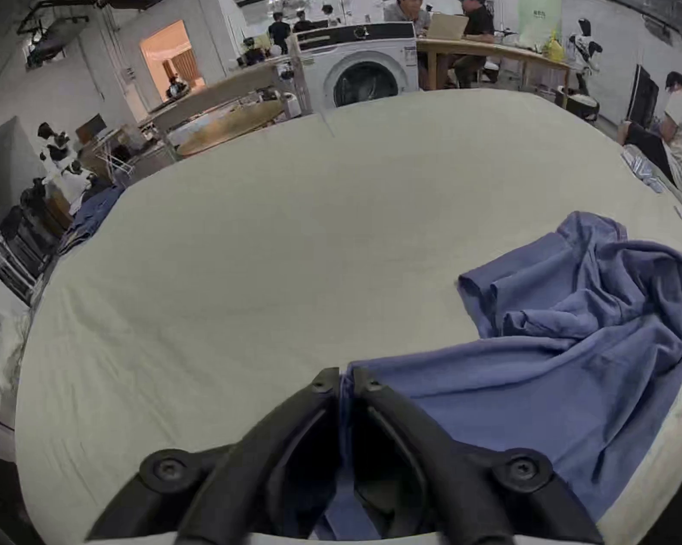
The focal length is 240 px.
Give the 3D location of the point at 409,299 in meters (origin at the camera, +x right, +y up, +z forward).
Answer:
(0.069, -0.027, 0.240)

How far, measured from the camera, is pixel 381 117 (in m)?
0.550

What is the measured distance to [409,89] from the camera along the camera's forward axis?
101.9 centimetres

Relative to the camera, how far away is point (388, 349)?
0.213m

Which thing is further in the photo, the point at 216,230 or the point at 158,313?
the point at 216,230

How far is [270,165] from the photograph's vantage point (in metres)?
0.466

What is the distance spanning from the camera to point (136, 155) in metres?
3.316

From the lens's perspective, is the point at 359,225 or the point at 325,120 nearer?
the point at 359,225

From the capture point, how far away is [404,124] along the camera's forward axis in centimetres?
50.4

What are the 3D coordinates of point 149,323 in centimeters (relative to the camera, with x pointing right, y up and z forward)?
(-26.0, -7.3, 26.4)

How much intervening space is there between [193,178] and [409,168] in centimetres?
51.6

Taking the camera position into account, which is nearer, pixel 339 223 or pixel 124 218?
pixel 339 223

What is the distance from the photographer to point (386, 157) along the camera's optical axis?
0.411 meters

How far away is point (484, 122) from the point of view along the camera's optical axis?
0.480 meters

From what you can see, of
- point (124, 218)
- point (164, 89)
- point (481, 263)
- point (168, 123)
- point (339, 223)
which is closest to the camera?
point (481, 263)

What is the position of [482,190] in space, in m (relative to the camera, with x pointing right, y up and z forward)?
(0.217, 0.124, 0.322)

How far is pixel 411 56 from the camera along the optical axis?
0.868 m

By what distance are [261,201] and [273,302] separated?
0.669ft

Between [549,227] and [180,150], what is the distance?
1740mm

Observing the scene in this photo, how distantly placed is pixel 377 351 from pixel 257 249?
0.663 ft

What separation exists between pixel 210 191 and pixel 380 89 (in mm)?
1080

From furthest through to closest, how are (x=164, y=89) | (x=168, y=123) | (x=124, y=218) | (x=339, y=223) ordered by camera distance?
(x=164, y=89) → (x=168, y=123) → (x=124, y=218) → (x=339, y=223)

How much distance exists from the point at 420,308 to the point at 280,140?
0.541 m
